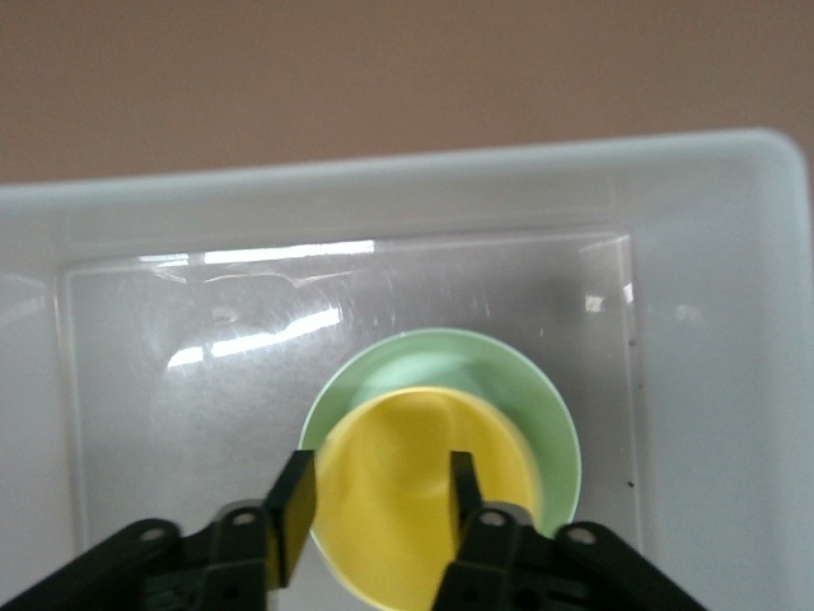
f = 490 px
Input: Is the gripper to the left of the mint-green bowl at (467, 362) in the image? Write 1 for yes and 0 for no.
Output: 1
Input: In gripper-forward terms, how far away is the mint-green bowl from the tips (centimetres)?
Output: 8.3 centimetres
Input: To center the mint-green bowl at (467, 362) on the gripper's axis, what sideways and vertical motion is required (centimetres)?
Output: right by 3.8 centimetres, up by 3.0 centimetres
